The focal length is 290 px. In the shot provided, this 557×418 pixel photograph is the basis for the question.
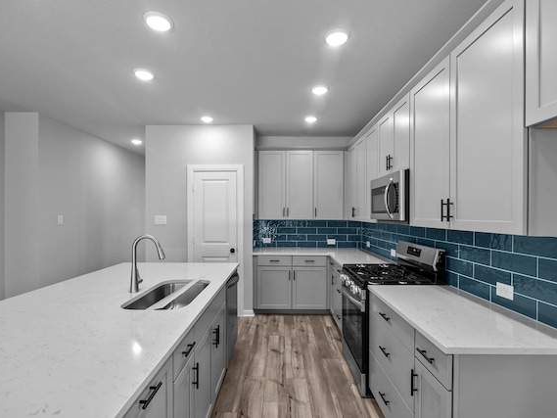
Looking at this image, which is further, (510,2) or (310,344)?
(310,344)

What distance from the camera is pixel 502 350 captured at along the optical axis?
1.17 meters

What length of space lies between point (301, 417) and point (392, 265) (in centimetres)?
157

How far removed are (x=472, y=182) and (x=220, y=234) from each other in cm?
306

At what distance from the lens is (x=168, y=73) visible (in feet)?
8.25

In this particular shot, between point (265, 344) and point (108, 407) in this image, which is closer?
point (108, 407)

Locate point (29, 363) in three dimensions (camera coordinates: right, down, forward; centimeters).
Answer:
(-83, 51, 97)

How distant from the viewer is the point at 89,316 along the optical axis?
4.65 ft

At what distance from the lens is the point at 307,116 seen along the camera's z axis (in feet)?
11.7

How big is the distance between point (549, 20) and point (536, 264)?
1.09 m

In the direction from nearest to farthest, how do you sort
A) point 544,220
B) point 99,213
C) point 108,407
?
point 108,407 < point 544,220 < point 99,213

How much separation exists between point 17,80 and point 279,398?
11.9 ft

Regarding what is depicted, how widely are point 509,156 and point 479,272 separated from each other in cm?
95

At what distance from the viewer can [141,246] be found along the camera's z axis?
6217mm

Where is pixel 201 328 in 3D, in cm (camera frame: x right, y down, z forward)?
(-44, 68, 166)

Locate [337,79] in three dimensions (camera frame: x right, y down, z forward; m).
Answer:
(0.52, -1.15, 2.62)

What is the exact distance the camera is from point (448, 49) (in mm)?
1690

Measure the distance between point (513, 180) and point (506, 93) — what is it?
38cm

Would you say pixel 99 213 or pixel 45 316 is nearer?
pixel 45 316

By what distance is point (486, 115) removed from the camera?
4.54 feet

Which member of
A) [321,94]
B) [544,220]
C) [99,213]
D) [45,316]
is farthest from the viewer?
[99,213]

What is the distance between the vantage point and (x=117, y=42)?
205cm

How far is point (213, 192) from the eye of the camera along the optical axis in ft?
13.0
